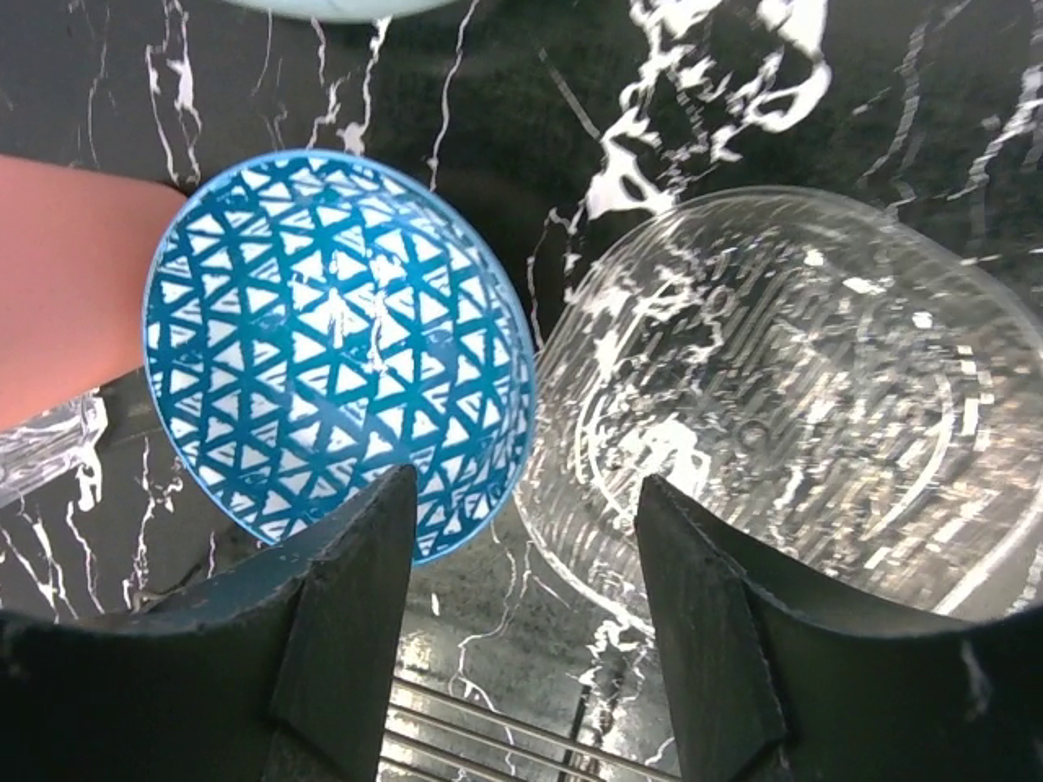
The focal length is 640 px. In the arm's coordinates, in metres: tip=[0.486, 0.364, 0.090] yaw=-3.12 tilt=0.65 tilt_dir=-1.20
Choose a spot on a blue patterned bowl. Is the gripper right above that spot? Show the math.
Blue patterned bowl: pixel (338, 333)
Where the gripper would land: (577, 400)
Gap right in the image ≈ -0.080 m
Gap up in the image ≈ 0.023 m
Image right, in the arm's axes = (cos(yaw), sin(yaw)) = (cos(-3.12), sin(-3.12)) = (-1.000, -0.022)
Image up, in the arm's axes = (-sin(yaw), cos(yaw)) = (0.022, -1.000)
Move = gap right × image right + gap up × image up = -0.080 × (-1.000, -0.022) + 0.023 × (0.022, -1.000) = (0.081, -0.021) m
New position = tip + move = (0.486, 0.364) + (0.081, -0.021) = (0.567, 0.343) m
Distance to move = √(0.081² + (-0.021)²) = 0.084 m
Lined up (within 0.02 m)? 0.084 ≥ 0.02, so no
